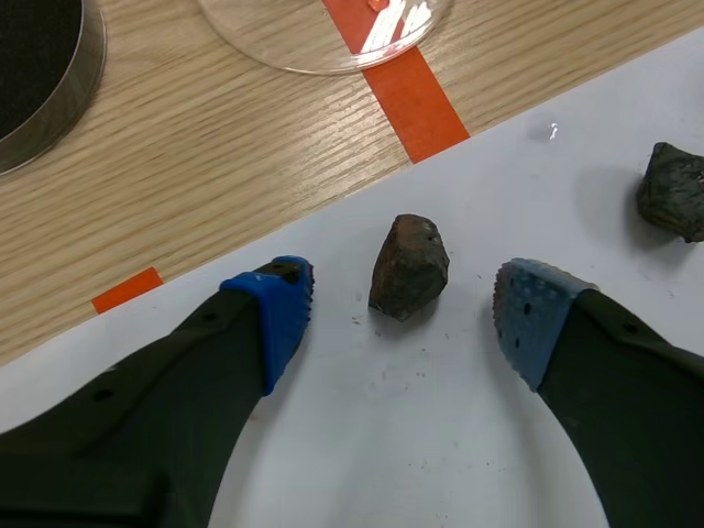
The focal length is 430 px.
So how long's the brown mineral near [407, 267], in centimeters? roughly 2.7 centimeters
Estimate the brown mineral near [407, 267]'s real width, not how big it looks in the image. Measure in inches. roughly 0.8 inches
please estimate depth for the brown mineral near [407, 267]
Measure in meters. roughly 0.107 meters
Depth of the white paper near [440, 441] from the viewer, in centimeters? roughly 11.9 centimeters
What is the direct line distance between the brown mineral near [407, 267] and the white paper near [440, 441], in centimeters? roughly 5.0 centimeters
